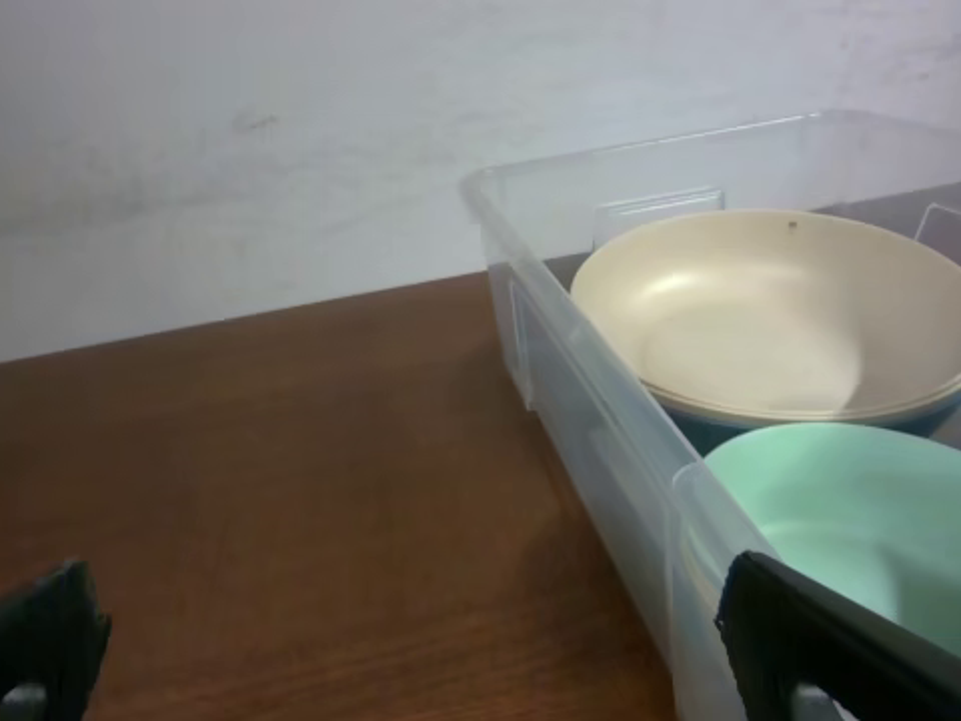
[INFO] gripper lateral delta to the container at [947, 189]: 31.1 cm right
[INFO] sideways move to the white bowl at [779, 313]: 23.1 cm right
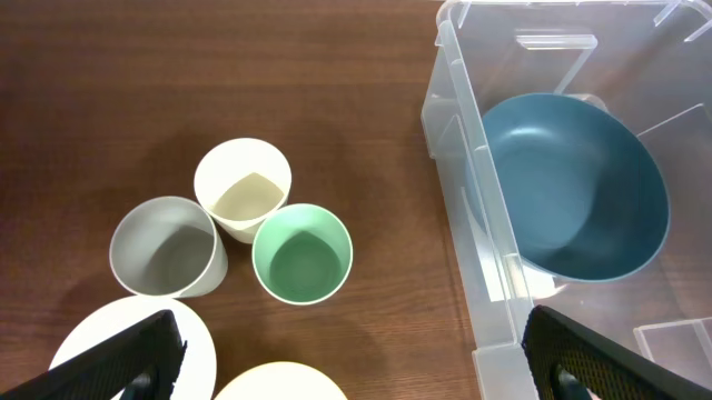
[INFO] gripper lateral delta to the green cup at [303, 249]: 5.2 cm left
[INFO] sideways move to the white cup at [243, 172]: 10.7 cm left
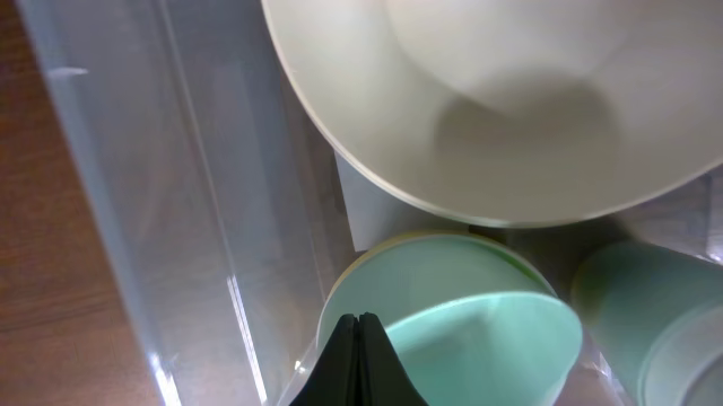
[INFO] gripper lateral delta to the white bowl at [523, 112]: 8.4 cm right
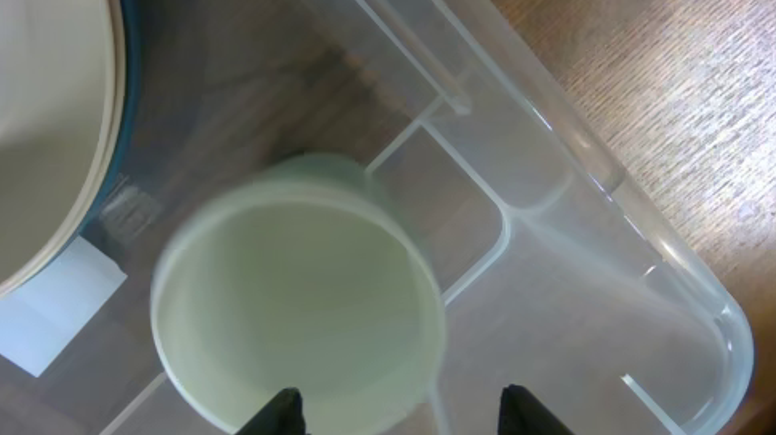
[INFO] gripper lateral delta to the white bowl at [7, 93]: 15.8 cm left
